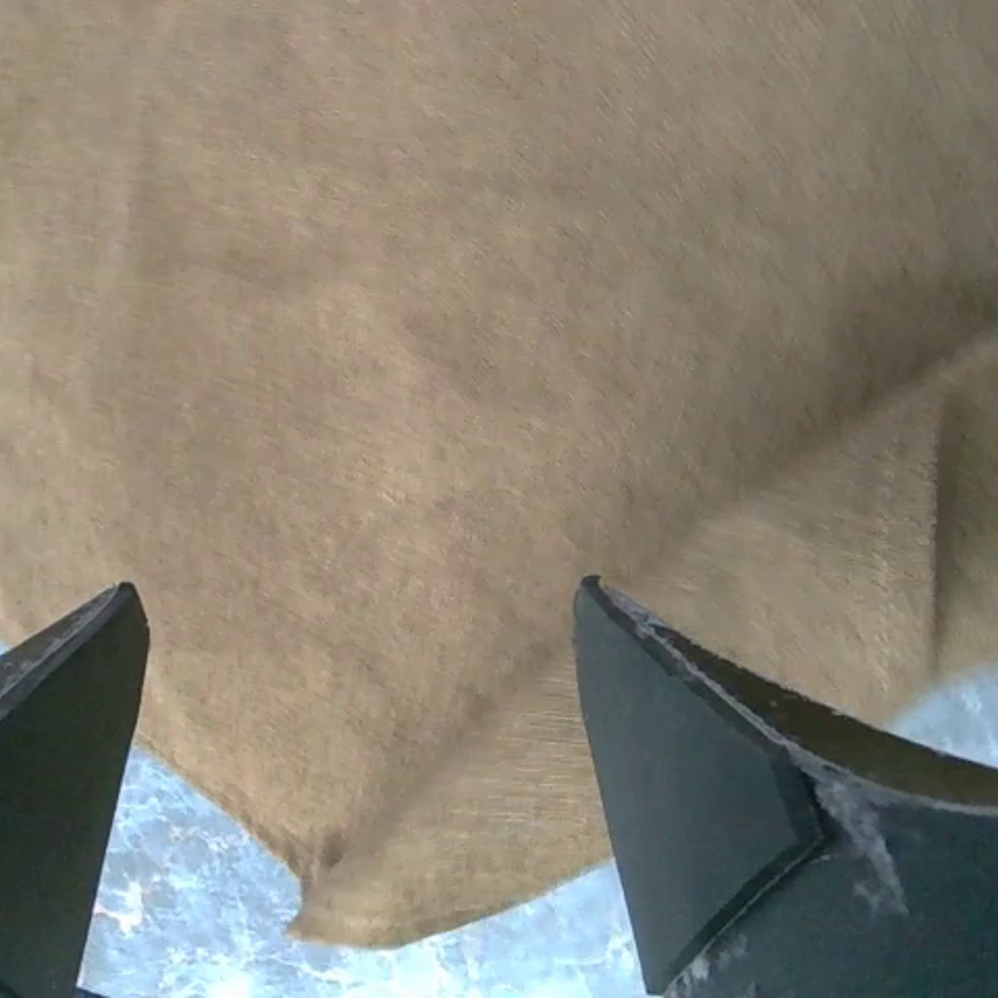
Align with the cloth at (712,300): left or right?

I'm going with right.

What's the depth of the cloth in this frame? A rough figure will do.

Maybe 0.20 m.

